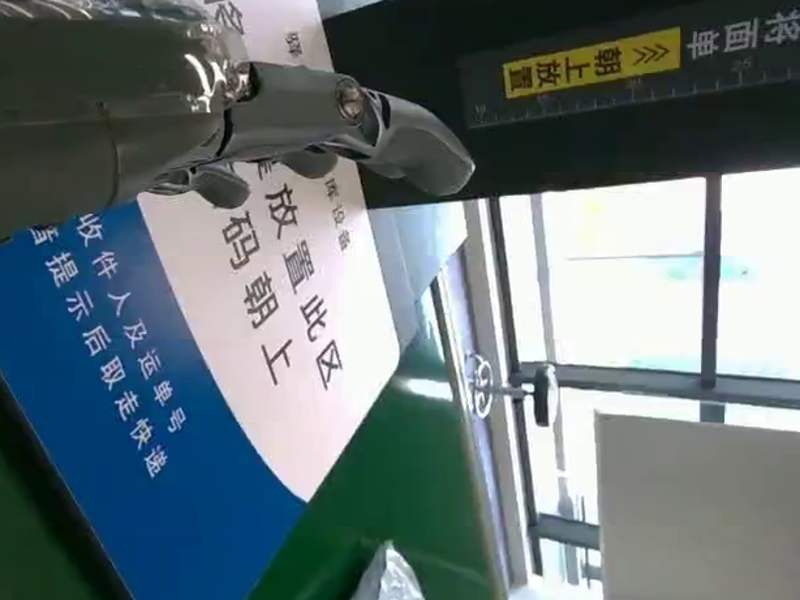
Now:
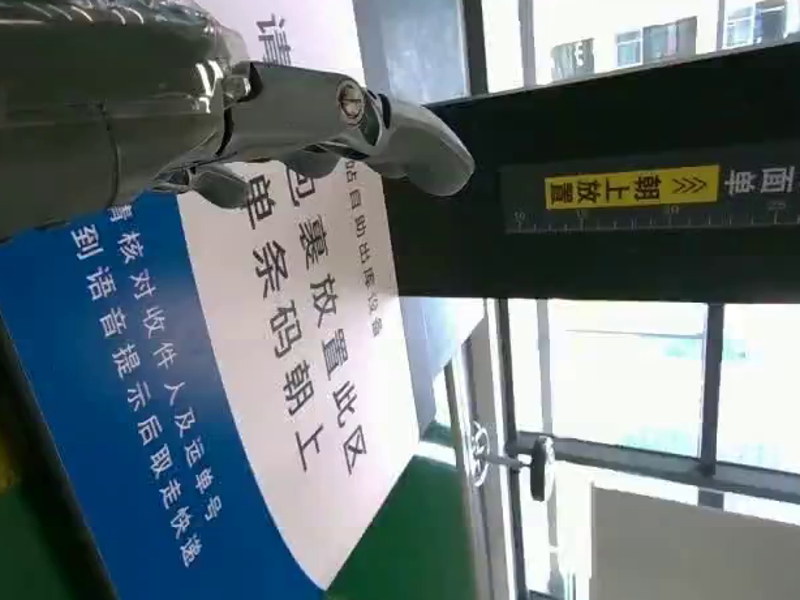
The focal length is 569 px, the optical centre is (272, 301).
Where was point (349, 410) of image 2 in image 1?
[320, 324]
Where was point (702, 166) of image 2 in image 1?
[663, 30]
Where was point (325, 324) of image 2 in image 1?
[285, 236]
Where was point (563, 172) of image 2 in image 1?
[520, 56]
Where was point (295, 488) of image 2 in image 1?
[265, 401]
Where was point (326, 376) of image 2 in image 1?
[291, 289]
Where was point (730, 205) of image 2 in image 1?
[693, 70]
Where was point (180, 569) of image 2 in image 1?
[146, 479]
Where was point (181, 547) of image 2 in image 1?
[145, 458]
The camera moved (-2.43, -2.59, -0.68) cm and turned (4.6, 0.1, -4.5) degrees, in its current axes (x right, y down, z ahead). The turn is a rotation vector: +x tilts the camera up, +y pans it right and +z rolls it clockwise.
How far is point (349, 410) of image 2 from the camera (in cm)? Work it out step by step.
Match in image 1: (320, 324)
Lens distortion: small
Corrected for the turn = (320, 324) rotated by (-4.6, -0.1, 4.5) degrees = (316, 374)
Disparity in y = 374 − 410 = -36 px
Pixels from centre = 374 − 301 = 73 px
Depth = (focal length × move down − pixels from centre × move ahead) / disparity = (569 × (-2.59) − 73 × (-0.68)) / (-36) = (-1473.71 − (-49.64)) / (-36) = -1424.07 / (-36) = 39.6 cm
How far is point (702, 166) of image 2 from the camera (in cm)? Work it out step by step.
Match in image 1: (663, 30)
Lens distortion: small
Corrected for the turn = (663, 30) rotated by (-4.6, -0.1, 4.5) degrees = (667, 114)
Disparity in y = 114 − 166 = -52 px
Pixels from centre = 114 − 301 = -187 px
Depth = (focal length × move down − pixels from centre × move ahead) / disparity = (569 × (-2.59) − (-187) × (-0.68)) / (-52) = (-1473.71 − 127.16) / (-52) = -1600.87 / (-52) = 30.8 cm
